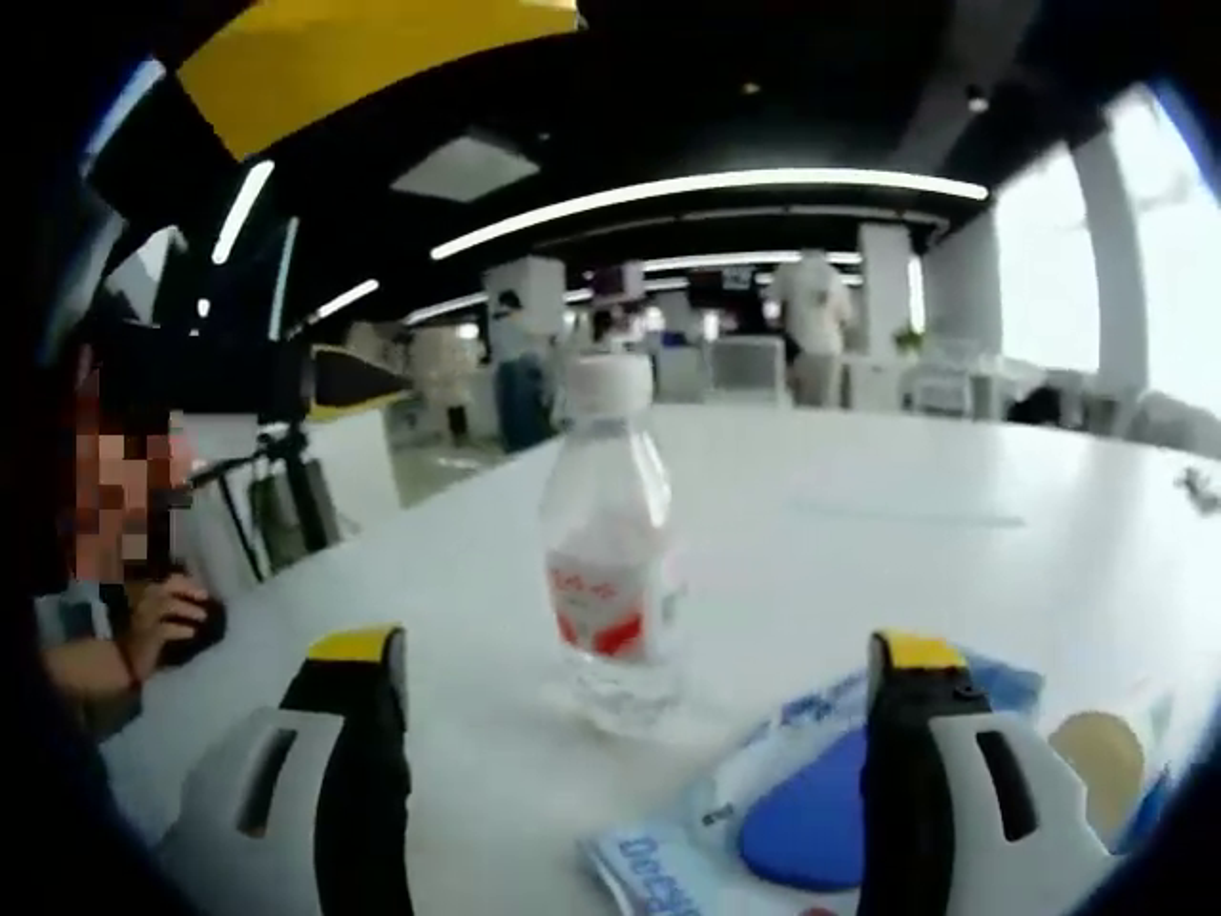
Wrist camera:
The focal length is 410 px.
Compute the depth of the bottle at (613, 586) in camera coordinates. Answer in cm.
13.5 centimeters
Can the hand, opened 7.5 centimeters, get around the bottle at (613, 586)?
yes
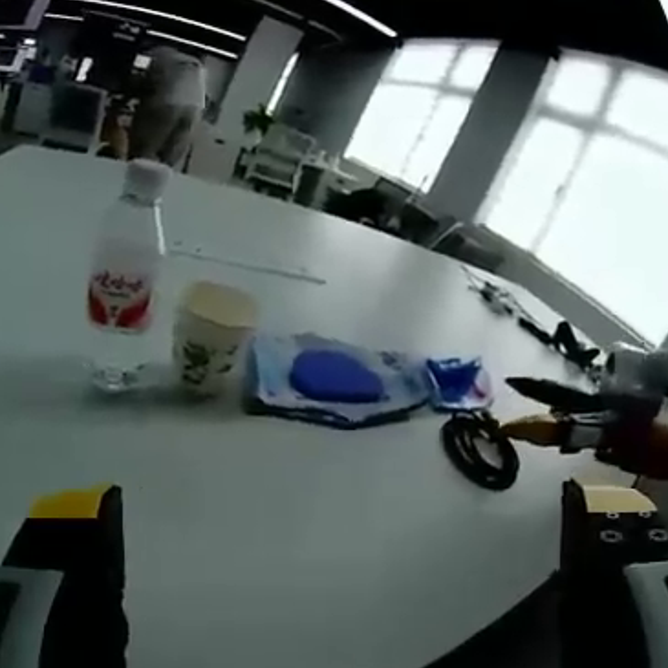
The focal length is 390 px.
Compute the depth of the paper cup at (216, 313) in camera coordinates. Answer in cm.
29.0 centimeters
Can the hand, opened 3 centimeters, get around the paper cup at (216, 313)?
no
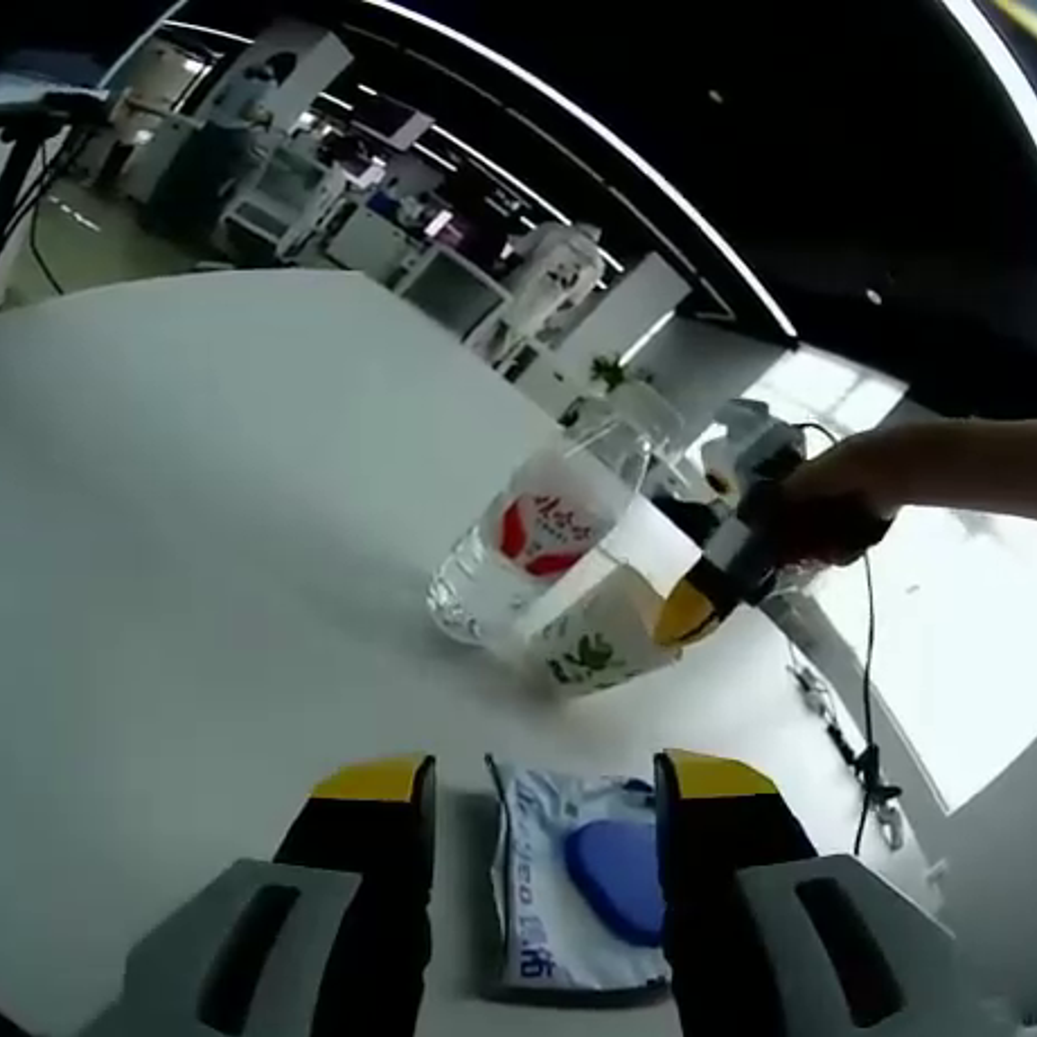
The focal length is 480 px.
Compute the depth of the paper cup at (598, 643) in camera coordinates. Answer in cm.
29.0 centimeters
